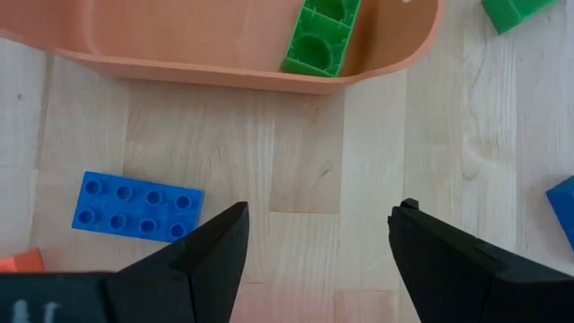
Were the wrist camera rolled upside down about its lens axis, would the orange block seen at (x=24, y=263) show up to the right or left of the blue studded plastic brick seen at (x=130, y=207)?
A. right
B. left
A
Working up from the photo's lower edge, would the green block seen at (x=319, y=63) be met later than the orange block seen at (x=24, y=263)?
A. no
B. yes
B
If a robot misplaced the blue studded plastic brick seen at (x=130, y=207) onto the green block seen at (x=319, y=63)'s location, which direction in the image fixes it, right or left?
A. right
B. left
B
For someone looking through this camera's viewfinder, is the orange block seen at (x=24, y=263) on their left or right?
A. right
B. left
B
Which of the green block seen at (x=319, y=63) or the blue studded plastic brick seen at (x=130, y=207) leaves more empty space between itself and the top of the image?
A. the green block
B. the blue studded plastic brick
B
